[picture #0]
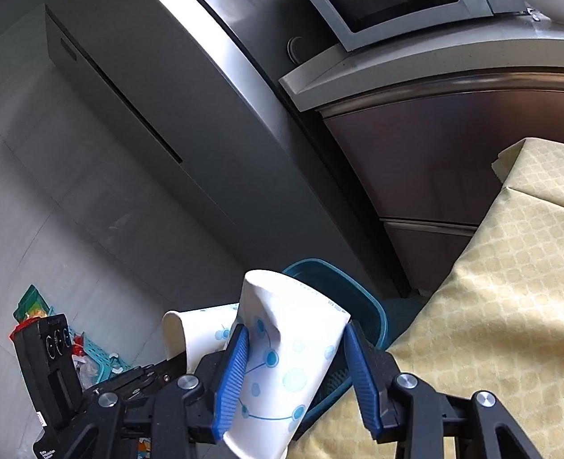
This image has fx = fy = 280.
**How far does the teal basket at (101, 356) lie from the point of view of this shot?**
Along the camera's viewing axis, the teal basket at (101, 356) is 36.6 inches out.

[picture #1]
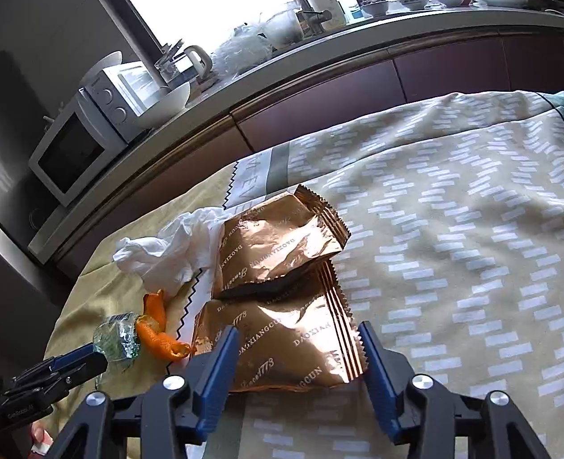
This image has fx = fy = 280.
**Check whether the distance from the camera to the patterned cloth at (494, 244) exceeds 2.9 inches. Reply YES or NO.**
YES.

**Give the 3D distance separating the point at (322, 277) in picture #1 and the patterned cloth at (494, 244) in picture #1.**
A string stretched from the point at (322, 277) in picture #1 to the patterned cloth at (494, 244) in picture #1 would measure 3.8 inches.

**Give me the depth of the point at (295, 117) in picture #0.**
In camera coordinates, the point at (295, 117) in picture #0 has a depth of 22.3 inches.

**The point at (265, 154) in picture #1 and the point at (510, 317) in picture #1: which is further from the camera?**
For the point at (265, 154) in picture #1 versus the point at (510, 317) in picture #1, the deeper object is the point at (265, 154) in picture #1.

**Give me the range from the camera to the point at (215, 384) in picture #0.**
The z-distance from the camera to the point at (215, 384) in picture #0 is 2.9 inches.

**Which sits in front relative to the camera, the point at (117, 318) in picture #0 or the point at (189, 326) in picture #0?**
Of the point at (117, 318) in picture #0 and the point at (189, 326) in picture #0, the shallower in depth is the point at (189, 326) in picture #0.

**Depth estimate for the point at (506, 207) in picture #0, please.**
Seen from the camera, the point at (506, 207) in picture #0 lies at a depth of 6.4 inches.

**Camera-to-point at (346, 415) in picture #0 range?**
The estimated depth of the point at (346, 415) in picture #0 from the camera is 5.4 inches.

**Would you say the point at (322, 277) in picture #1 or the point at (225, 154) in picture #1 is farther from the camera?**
When the point at (322, 277) in picture #1 and the point at (225, 154) in picture #1 are compared by camera distance, the farther is the point at (225, 154) in picture #1.

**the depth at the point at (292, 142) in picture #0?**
The estimated depth of the point at (292, 142) in picture #0 from the camera is 22.5 inches.

